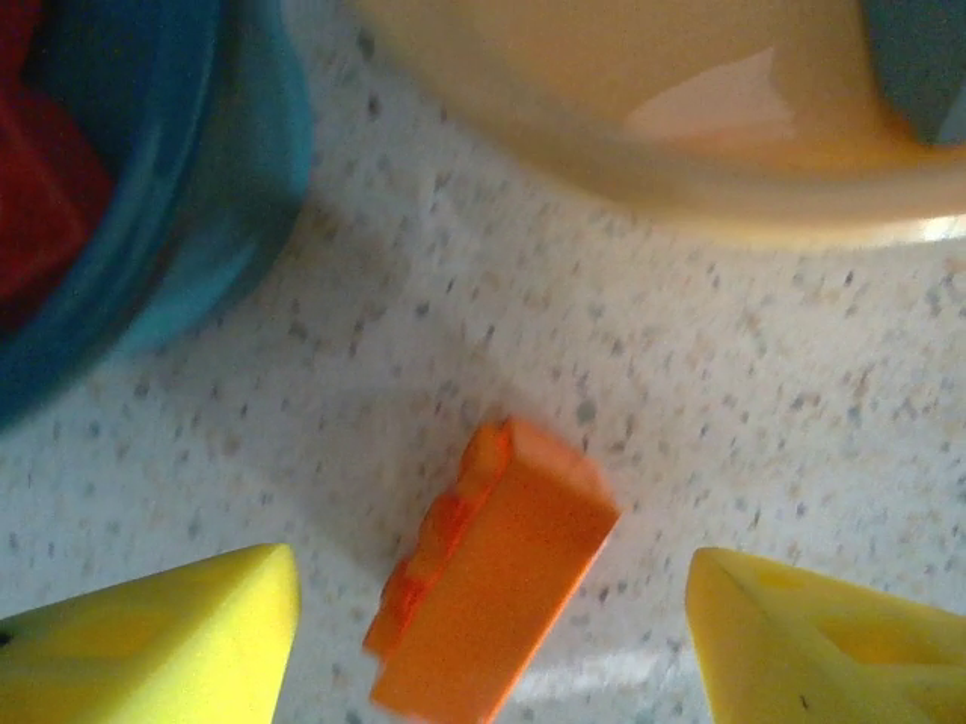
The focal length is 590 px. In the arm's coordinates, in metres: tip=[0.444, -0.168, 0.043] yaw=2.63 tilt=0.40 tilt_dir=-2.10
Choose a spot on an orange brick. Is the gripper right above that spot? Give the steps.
Orange brick: at (507, 543)
Where the gripper would land: (490, 575)
Error right in the picture ≈ 0.002 m
Error up in the picture ≈ 0.006 m
Picture right, in the arm's axes = (cos(yaw), sin(yaw)) = (cos(2.63), sin(2.63)) = (-0.872, 0.490)
Picture up, in the arm's axes = (-sin(yaw), cos(yaw)) = (-0.490, -0.872)
Move = error right × picture right + error up × picture up = 0.002 × (-0.872, 0.490) + 0.006 × (-0.490, -0.872) = (-0.005, -0.004) m
Target = tip + move = (0.444, -0.168) + (-0.005, -0.004) = (0.439, -0.172) m
Distance to move = √((-0.005)² + (-0.004)²) = 0.006 m
Lined up (within 0.02 m)? 0.006 < 0.02, so yes
